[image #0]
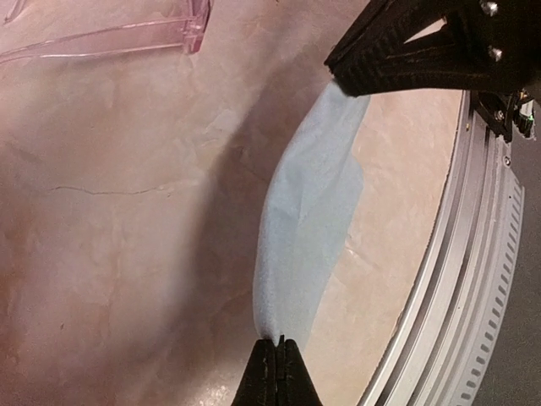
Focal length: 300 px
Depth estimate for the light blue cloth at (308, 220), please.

14.6 centimeters

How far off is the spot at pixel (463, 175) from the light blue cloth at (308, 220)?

15.3 centimeters

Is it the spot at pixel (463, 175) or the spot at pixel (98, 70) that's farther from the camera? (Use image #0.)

The spot at pixel (463, 175)

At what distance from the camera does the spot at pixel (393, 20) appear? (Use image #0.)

8.0 centimeters

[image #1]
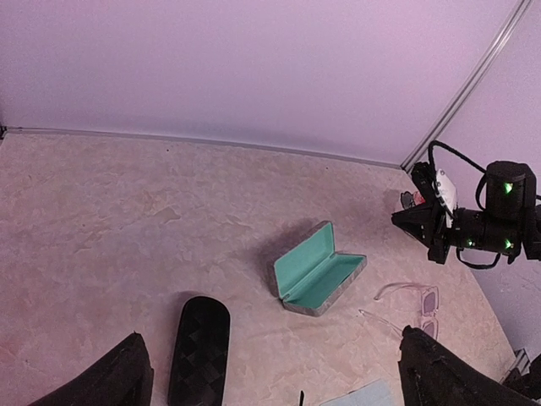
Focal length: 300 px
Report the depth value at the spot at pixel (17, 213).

33.4 centimeters

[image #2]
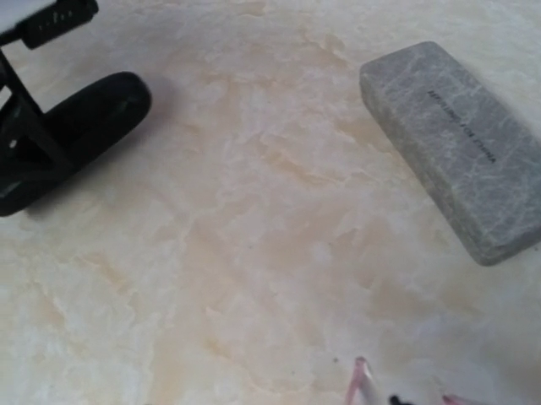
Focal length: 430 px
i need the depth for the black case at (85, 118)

31.0 centimeters

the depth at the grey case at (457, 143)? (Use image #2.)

24.2 centimeters

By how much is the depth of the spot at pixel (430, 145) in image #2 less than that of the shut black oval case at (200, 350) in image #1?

6.4 centimeters

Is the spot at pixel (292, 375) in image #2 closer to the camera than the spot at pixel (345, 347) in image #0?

Nope

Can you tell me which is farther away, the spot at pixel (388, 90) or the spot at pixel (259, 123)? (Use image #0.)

The spot at pixel (259, 123)

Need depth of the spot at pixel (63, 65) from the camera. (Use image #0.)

12.2 centimeters

